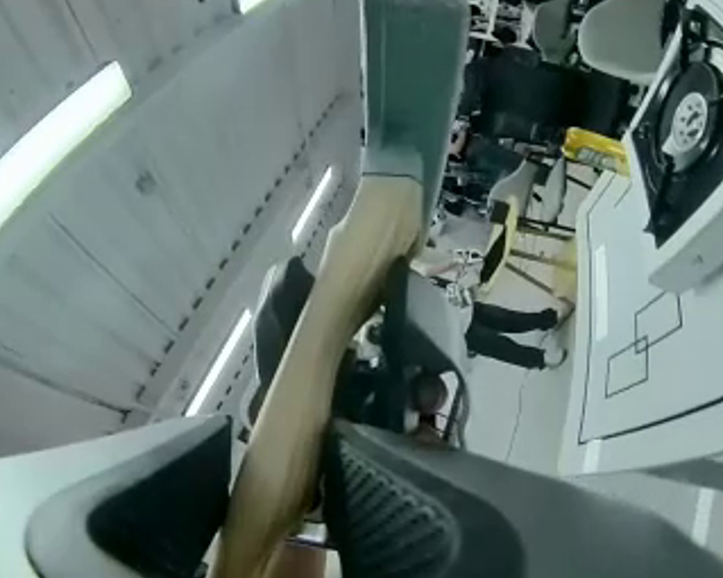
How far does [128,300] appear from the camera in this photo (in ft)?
6.717

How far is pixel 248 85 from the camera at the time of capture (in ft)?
8.183

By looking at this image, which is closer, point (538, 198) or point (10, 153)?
point (10, 153)

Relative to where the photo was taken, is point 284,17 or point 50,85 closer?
point 50,85

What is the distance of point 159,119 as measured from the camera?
1.761 m

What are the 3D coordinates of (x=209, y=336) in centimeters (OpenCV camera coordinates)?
(-140.9, 47.3, 299.8)

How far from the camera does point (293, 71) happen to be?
309.9 centimetres

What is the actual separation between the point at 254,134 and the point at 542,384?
3107 mm

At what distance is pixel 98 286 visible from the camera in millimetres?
1750

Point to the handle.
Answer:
[298,384]

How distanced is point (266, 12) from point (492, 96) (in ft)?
5.918

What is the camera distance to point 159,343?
2.568 meters

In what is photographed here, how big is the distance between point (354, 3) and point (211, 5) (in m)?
2.911

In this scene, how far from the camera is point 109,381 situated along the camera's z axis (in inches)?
82.65

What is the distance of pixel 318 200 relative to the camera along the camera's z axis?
4.044 meters

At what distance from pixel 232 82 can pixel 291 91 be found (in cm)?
105.6

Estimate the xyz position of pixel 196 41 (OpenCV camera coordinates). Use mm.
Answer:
(-1019, -1626, 1718)

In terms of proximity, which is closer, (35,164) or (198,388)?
(35,164)
